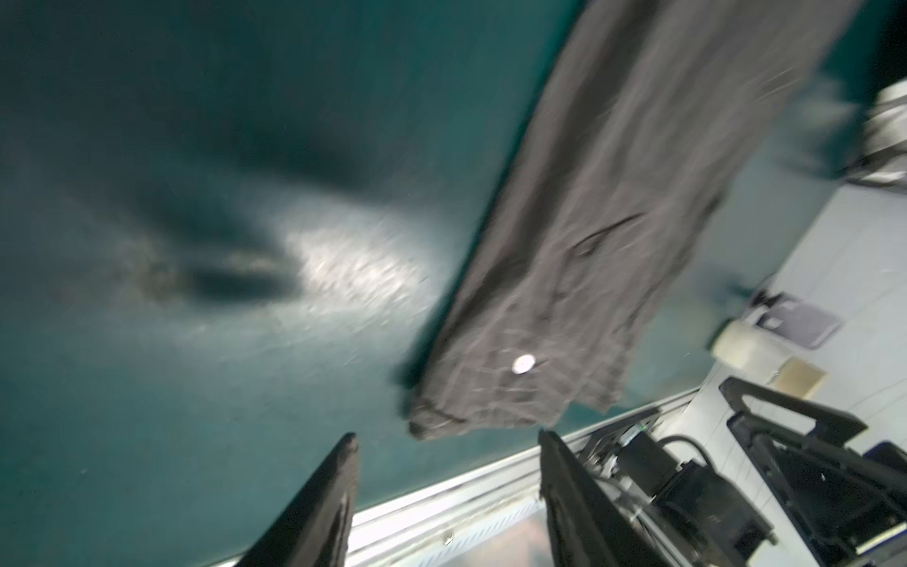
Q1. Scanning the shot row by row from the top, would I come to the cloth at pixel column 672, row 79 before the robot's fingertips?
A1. Yes.

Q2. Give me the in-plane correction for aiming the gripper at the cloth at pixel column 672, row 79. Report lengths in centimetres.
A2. 11.1 cm right / 9.8 cm up.

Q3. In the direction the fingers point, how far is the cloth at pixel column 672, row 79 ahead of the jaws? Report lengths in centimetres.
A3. 11.5 cm.

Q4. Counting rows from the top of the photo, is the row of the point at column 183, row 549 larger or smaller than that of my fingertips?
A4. Larger.

